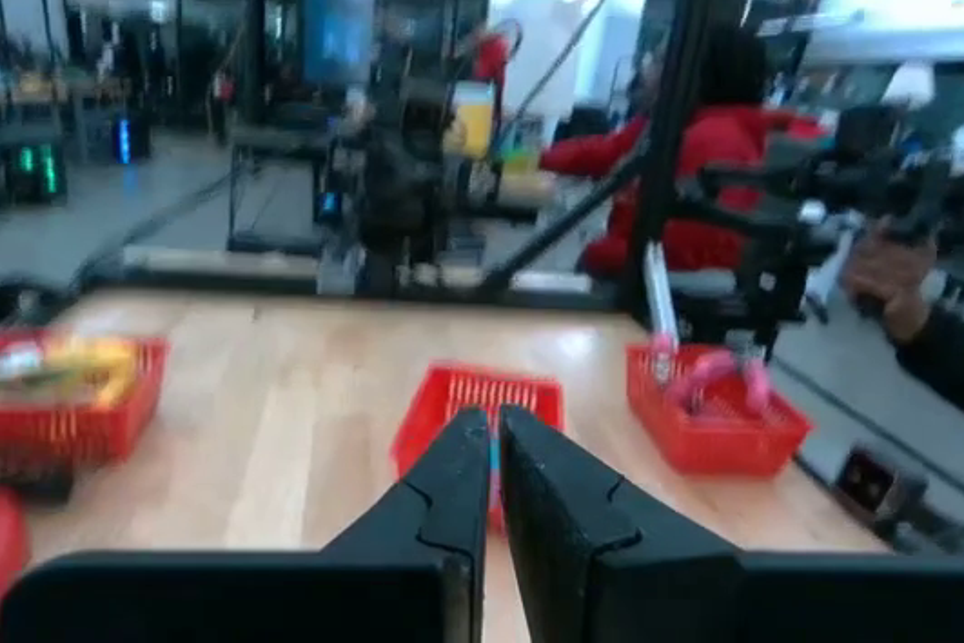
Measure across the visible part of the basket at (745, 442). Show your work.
Actual span ≈ 14.4 cm
Edge pixels: (629, 398), (794, 452)
Span in pixels = √((794 - 629)² + (452 - 398)²) = 174 px
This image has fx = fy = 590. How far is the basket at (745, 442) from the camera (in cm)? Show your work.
Depth = focal length × actual span / span in pixels = 590 × 14.4 / 174 = 48.8 cm
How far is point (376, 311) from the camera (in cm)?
77.8
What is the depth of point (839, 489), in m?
0.462
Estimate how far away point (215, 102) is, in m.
4.321
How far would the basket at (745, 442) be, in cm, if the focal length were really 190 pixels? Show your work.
Depth = focal length × actual span / span in pixels = 190 × 14.4 / 174 = 15.7 cm
